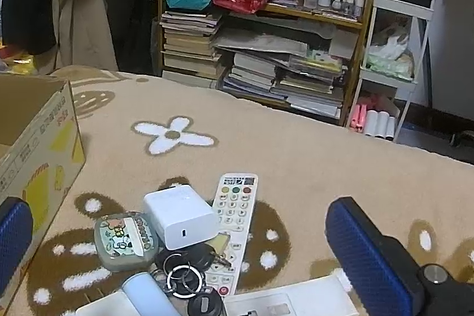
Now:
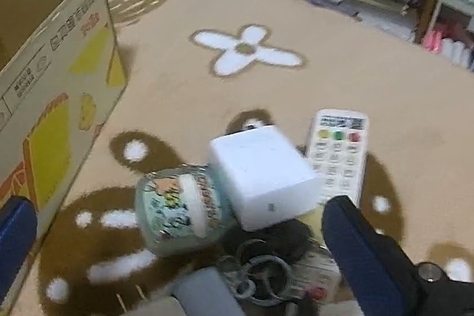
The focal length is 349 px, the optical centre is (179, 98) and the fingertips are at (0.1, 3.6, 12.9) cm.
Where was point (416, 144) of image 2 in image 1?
[301, 193]
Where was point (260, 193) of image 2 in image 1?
[175, 223]
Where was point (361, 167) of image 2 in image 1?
[251, 209]
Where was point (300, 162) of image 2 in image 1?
[206, 207]
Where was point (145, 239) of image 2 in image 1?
[102, 259]
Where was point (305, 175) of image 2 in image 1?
[207, 212]
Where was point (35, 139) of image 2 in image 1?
[29, 190]
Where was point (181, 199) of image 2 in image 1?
[125, 231]
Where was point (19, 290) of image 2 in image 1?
[13, 296]
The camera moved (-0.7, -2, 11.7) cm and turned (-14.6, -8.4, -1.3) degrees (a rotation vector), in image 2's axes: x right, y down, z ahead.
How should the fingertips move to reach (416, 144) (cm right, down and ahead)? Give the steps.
Match in image 1: (301, 193)
Lens distortion: too large to triangulate
Depth: about 24.1 cm
Right of the camera: about 19.8 cm
Down from the camera: about 3.9 cm
From the fingertips = (right, down, depth) - fingertips = (19.8, 3.9, 24.1) - (0.1, 3.6, 12.9) = (19.7, 0.3, 11.2) cm
Between the fingers? no
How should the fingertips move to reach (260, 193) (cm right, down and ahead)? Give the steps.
Match in image 1: (175, 223)
Lens distortion: small
With the camera's turn undone = (175, 223) rotated by (14.6, 8.4, 1.3) degrees = (224, 130)
Shift in y = 130 - 193 = -63 px
Pixels from centre = 130 - 98 = 32 px
Depth = (focal length * move down - pixels from centre * move ahead) / shift = (349 * (-2) - 32 * 11.7) / (-63) = (-698 - 374.4) / (-63) = -1072.4 / (-63) = 17.0 cm
Right of the camera: about 4.1 cm
Down from the camera: about 4.9 cm
From the fingertips = (right, down, depth) - fingertips = (4.1, 4.9, 17.0) - (0.1, 3.6, 12.9) = (4.0, 1.3, 4.1) cm
Between the fingers? no
